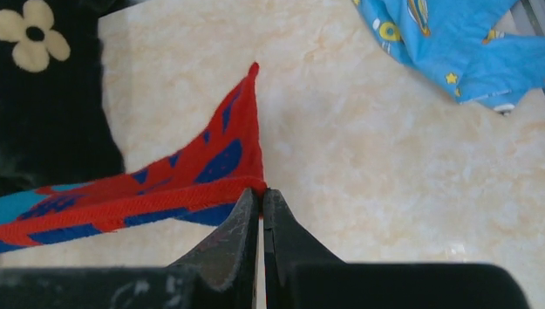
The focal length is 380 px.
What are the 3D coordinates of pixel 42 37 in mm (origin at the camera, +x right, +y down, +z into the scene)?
(-306, -156, 493)

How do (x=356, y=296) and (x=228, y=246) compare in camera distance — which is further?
(x=228, y=246)

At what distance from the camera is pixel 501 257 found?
37.8cm

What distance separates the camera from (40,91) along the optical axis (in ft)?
1.534

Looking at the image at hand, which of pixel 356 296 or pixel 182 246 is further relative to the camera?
pixel 182 246

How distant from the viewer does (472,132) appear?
16.25 inches

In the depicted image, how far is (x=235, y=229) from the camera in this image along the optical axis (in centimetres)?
10.0

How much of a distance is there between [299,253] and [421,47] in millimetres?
391

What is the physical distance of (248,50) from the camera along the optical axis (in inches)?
20.36

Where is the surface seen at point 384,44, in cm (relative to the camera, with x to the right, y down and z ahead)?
(13.6, -13.3, 45.4)

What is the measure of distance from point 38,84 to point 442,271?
54.2 centimetres

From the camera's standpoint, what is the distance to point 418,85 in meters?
0.441

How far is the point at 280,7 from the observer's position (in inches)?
20.45

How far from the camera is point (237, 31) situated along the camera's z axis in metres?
0.530

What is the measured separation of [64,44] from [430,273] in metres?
0.600

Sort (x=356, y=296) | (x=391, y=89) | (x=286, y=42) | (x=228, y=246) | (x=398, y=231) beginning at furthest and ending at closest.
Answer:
(x=286, y=42) > (x=391, y=89) > (x=398, y=231) > (x=228, y=246) > (x=356, y=296)

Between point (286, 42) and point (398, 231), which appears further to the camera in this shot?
point (286, 42)

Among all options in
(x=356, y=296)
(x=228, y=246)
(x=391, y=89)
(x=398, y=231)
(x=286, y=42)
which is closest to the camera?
(x=356, y=296)

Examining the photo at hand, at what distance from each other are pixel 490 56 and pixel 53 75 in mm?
532

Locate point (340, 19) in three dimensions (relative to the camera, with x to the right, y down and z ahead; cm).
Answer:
(8.9, -17.7, 48.9)

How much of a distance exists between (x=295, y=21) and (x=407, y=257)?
32.8 centimetres

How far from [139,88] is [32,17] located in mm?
160

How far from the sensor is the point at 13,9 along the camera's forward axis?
47.7 centimetres
